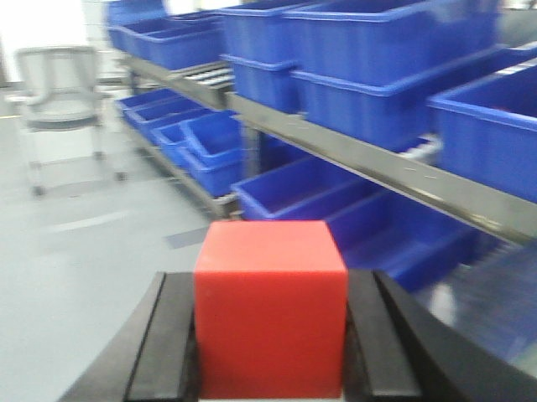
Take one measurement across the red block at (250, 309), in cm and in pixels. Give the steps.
Physical size ≈ 3.4 cm
Endpoints: (195, 309), (346, 309)
Apparent size = 346 − 195 = 151 px
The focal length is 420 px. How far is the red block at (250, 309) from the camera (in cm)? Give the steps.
Depth = focal length × physical size ÷ apparent size = 420 × 3.4 ÷ 151 = 9.5 cm
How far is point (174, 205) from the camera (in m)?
2.385
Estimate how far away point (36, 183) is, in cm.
263.6
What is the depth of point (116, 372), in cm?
7.8
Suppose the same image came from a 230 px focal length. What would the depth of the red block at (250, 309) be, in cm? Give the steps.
Depth = focal length × physical size ÷ apparent size = 230 × 3.4 ÷ 151 = 5.2 cm
